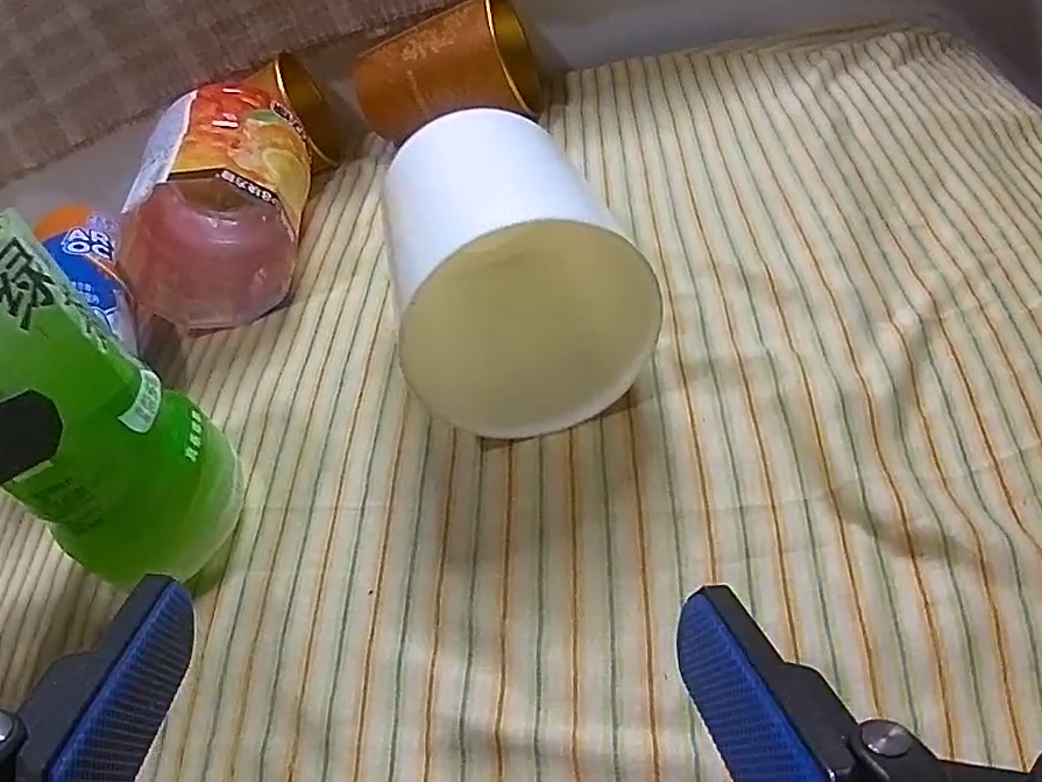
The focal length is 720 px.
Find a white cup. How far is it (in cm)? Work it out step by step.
Location: (529, 307)
Edges: (393, 285), (644, 256)
Span in pixels = sqrt((644 - 393)^2 + (285 - 256)^2) = 253 px
True span: about 6.7 cm
Distance from the camera = focal length * true span / span in pixels = 720 * 6.7 / 253 = 19.1 cm
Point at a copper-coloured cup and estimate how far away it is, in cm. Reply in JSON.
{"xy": [465, 60], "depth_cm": 32.7}
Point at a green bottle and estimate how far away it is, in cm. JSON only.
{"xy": [141, 485], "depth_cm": 18.9}
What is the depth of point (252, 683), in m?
0.19
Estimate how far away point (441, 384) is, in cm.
20.1
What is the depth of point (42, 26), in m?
0.35
